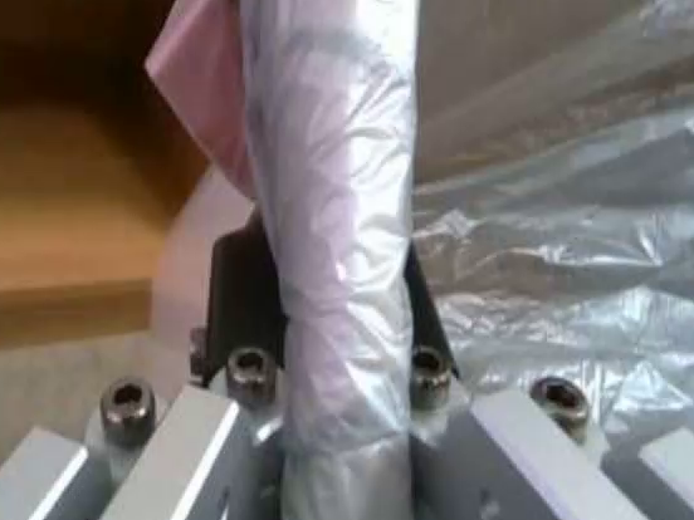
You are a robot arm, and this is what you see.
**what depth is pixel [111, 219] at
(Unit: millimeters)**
Depth: 544 mm.

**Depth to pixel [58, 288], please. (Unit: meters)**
The depth is 0.474 m.

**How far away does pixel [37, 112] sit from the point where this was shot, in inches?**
Somewhere near 22.8 in.

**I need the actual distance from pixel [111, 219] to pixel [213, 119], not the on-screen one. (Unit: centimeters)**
It's about 45.3 cm.

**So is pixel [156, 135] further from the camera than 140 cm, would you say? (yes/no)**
No.

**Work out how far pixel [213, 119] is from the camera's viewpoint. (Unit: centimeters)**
13.2 cm from the camera.

